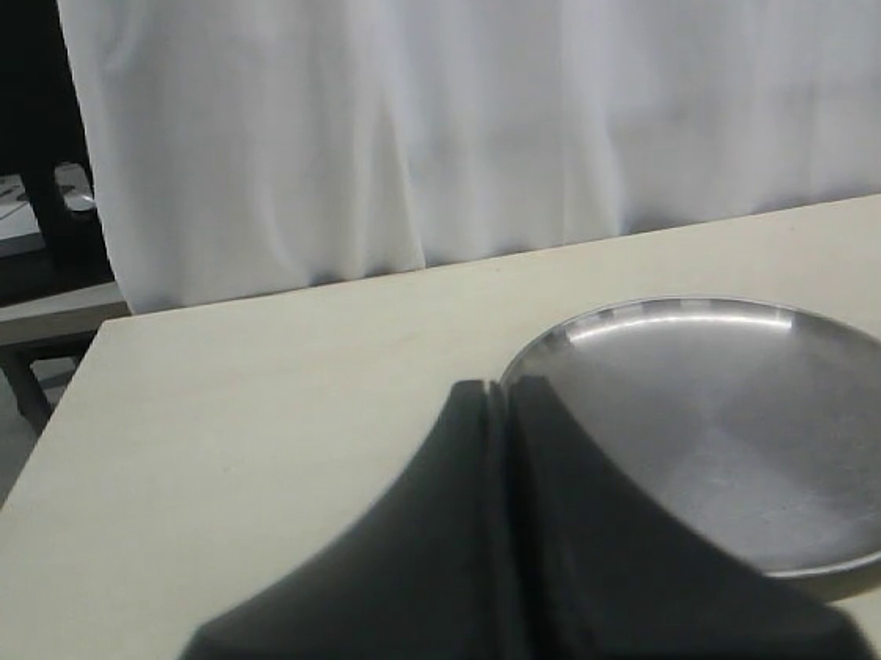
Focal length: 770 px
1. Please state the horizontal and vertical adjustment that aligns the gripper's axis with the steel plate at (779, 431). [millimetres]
You'd move 154 mm to the right and 168 mm down.
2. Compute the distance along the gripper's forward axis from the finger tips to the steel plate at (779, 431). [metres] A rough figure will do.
Roughly 0.27 m ahead of the tips.
